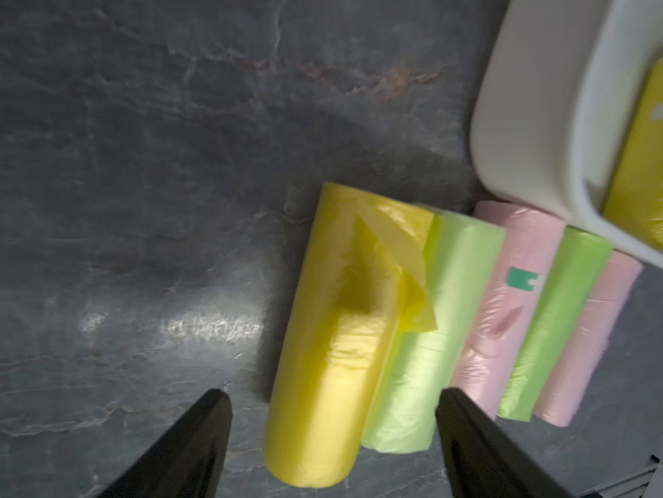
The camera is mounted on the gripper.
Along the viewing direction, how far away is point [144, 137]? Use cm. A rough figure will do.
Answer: 11
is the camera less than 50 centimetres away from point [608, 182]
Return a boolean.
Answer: True
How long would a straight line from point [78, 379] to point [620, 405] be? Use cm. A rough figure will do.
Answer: 57
